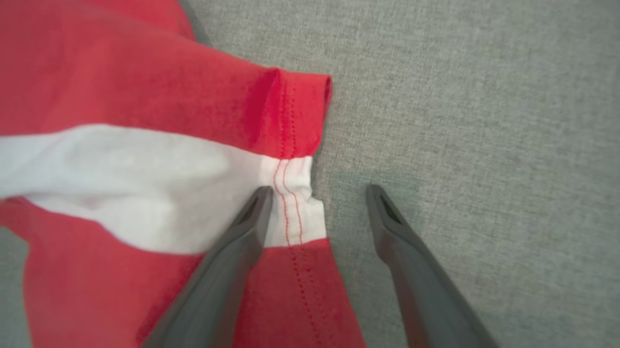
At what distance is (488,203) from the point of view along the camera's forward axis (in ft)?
0.30

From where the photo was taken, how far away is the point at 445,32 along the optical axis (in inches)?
3.93

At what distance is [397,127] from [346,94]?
0.085 ft

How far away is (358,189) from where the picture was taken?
3.97 inches

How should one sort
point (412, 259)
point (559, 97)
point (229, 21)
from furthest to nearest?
point (229, 21) > point (559, 97) > point (412, 259)

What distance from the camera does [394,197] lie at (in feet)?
0.32

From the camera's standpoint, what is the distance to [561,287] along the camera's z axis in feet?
0.29

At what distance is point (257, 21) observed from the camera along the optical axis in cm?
11.4

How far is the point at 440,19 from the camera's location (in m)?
0.10

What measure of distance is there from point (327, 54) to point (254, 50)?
0.115 feet

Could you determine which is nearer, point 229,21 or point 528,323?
point 528,323

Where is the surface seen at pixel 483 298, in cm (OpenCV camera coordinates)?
(6.8, 5.0, 9.1)

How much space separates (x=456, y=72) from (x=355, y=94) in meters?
0.04

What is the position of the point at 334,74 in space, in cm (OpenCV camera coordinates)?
(1.1, -4.3, 10.5)

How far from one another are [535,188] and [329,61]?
0.322 ft

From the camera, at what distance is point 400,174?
0.323 ft

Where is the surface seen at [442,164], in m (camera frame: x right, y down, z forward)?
(0.053, -0.003, 0.096)

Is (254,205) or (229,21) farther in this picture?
(229,21)

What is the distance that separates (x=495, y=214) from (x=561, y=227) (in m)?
0.03

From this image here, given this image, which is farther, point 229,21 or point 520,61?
point 229,21

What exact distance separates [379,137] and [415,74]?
3.1 cm

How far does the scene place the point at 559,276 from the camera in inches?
3.45

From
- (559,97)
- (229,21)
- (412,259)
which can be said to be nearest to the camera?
(412,259)
